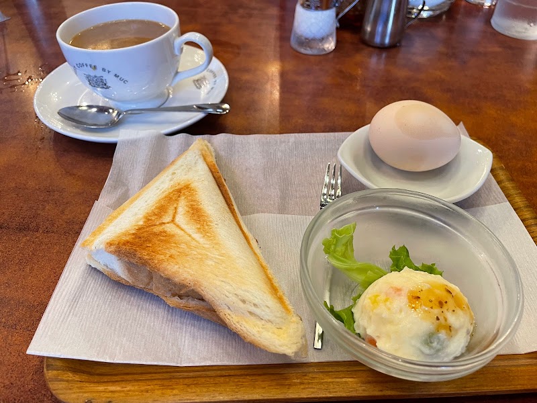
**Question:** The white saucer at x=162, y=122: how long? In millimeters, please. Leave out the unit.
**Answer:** 147

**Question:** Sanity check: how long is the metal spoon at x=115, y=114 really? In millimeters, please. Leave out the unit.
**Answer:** 119

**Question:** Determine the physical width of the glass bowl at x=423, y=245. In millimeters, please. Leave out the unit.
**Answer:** 127

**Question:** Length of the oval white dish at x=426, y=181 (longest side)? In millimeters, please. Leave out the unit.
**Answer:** 98

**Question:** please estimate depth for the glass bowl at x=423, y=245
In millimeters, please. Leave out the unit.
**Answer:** 340

